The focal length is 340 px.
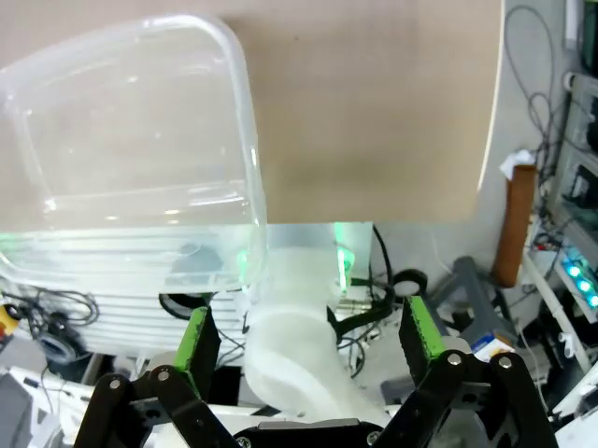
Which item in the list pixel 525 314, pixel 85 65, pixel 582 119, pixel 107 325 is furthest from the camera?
pixel 525 314

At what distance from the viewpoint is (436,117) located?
0.279 m

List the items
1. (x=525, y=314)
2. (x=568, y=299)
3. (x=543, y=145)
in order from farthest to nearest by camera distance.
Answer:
(x=525, y=314)
(x=568, y=299)
(x=543, y=145)

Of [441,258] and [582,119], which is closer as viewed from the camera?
[582,119]

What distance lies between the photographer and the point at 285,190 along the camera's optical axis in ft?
1.070

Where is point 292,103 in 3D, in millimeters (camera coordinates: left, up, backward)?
(5, 110, -277)

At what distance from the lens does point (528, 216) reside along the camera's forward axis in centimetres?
129.5

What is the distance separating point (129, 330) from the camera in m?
0.697

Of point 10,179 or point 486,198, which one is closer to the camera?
point 10,179

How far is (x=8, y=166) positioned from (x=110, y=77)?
20.4 cm

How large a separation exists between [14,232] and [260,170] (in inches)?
15.09

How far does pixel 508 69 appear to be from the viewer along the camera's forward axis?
1000 millimetres

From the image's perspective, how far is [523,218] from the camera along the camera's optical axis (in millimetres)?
1305

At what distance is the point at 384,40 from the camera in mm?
243

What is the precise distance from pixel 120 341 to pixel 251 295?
0.508 metres

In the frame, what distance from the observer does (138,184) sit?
32.3 cm

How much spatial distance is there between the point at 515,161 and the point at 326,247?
1.176 metres

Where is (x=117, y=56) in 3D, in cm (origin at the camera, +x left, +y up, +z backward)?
(16.4, 15.8, -24.7)

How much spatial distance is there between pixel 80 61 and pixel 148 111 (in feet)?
0.299

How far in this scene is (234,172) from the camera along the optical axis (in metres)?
0.315

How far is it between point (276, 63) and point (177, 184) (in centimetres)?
15.3

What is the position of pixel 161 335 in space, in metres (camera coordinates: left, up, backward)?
(0.310, -0.234, -0.698)

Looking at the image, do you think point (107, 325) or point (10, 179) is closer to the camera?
point (10, 179)
